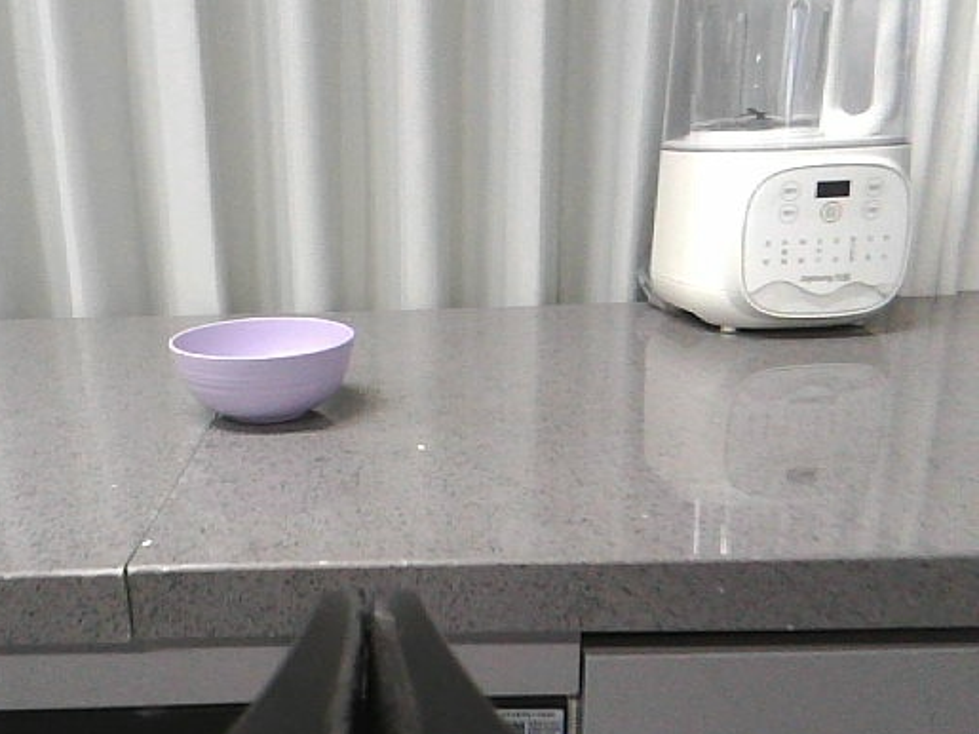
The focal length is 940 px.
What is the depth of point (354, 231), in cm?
106.9
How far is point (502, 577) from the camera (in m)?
0.46
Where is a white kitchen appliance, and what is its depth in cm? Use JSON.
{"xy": [784, 189], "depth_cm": 80.5}
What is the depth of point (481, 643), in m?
0.48
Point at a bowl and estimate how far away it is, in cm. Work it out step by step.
Position in the image: (261, 367)
Edge pixels: (177, 371), (346, 371)
Size in pixels = 346 − 177 = 169 px
Actual size ≈ 11.7 cm
Distance = focal length × actual size ÷ size in pixels = 940 × 11.7 ÷ 169 = 65.1 cm
